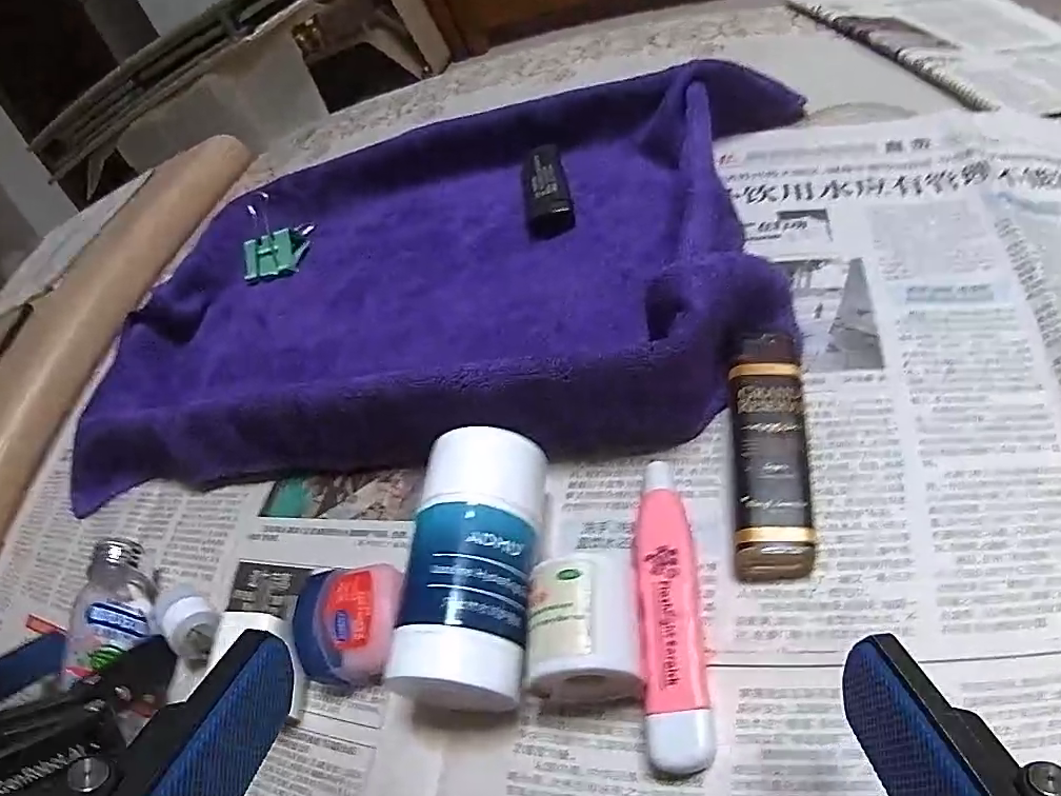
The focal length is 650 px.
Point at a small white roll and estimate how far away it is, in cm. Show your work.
Location: (582, 623)
Edges: (528, 632), (635, 623)
Span in pixels = sqrt((635 - 528)^2 + (632 - 623)^2) = 107 px
Real span: about 2.6 cm
Distance = focal length * real span / span in pixels = 650 * 2.6 / 107 = 15.8 cm
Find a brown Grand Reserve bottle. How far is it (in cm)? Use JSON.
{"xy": [775, 542], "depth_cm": 16.3}
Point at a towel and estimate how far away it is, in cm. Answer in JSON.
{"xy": [424, 314], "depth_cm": 28.0}
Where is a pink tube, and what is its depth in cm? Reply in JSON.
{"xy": [681, 737], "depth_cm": 14.1}
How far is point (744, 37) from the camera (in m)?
0.393
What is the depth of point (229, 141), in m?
0.553
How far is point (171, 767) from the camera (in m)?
0.066
